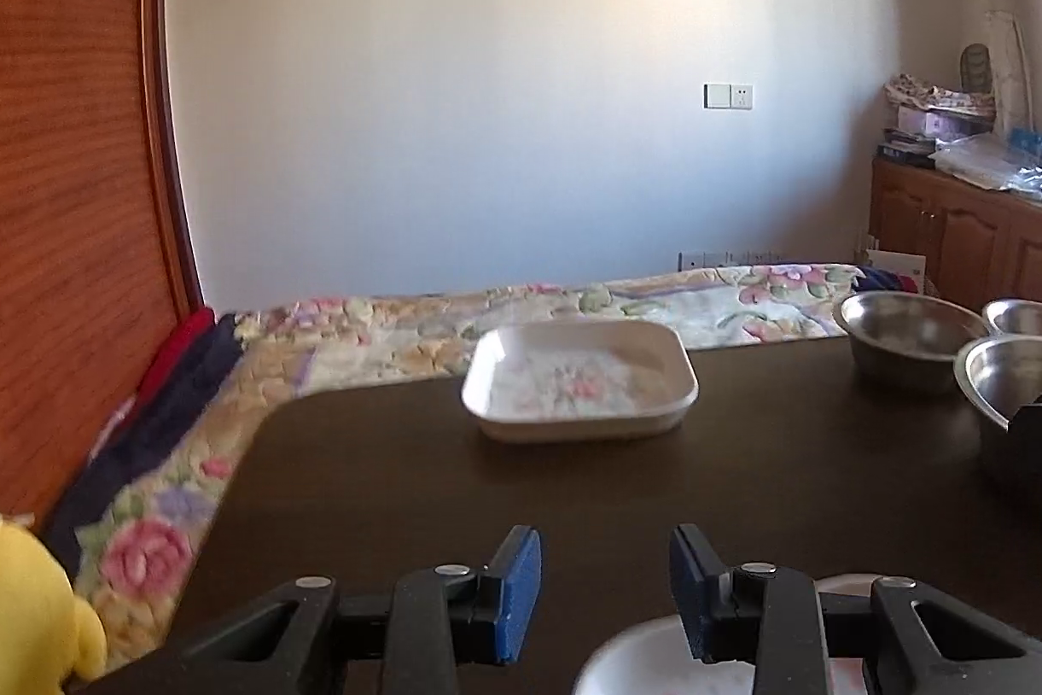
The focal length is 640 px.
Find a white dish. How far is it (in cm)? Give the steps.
Position in the image: (539, 382)
Edges: (464, 385), (693, 373)
Size in the image = sqrt((693 - 464)^2 + (385 - 373)^2) = 229 px
Actual size: about 15.4 cm
Depth = focal length * actual size / size in the image = 640 * 15.4 / 229 = 43.0 cm
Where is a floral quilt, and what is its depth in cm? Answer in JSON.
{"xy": [311, 347], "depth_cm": 114.0}
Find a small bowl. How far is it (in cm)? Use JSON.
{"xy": [1018, 320], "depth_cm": 47.7}
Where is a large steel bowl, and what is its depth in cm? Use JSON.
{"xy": [1004, 374], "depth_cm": 36.0}
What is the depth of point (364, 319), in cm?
131.5
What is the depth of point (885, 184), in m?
2.126
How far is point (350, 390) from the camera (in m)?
0.460
